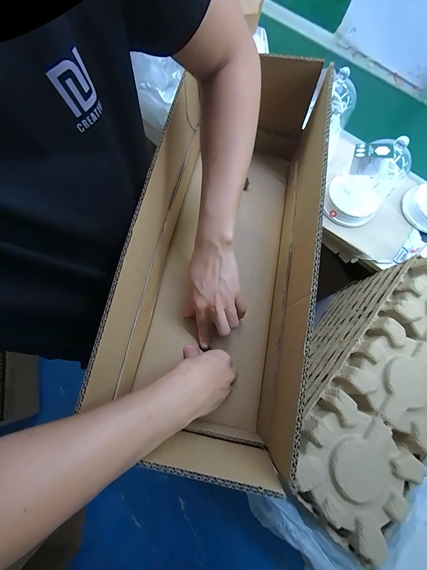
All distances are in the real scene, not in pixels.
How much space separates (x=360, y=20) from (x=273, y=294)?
3.604 ft

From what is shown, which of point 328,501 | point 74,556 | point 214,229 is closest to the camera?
point 214,229

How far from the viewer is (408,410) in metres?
0.400

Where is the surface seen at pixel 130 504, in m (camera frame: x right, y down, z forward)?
(-0.400, 1.058, 1.105)

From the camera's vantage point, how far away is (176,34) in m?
0.222

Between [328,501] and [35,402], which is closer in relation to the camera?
[328,501]

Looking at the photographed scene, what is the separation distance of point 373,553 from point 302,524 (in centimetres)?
9.7

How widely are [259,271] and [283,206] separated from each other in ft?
0.498

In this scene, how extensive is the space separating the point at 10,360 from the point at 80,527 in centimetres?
80.9

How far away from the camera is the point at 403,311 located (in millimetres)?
449

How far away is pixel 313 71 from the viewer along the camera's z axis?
359 mm

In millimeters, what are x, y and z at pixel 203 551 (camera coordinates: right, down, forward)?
(-45, 1230, 1060)

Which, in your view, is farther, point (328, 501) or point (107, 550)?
point (107, 550)

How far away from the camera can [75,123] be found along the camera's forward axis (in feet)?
0.639

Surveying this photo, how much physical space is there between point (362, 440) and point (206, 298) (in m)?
0.356

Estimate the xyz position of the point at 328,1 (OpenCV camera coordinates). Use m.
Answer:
(0.516, -1.275, 1.032)

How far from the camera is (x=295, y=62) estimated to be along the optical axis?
0.362 meters

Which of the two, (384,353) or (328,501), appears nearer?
(328,501)

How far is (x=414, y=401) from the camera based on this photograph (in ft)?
1.327

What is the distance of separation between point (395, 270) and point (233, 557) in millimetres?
1417

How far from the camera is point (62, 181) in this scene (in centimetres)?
20.2

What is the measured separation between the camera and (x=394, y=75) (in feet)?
2.681

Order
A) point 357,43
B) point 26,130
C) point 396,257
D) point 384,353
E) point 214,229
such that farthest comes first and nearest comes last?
point 357,43
point 396,257
point 384,353
point 214,229
point 26,130
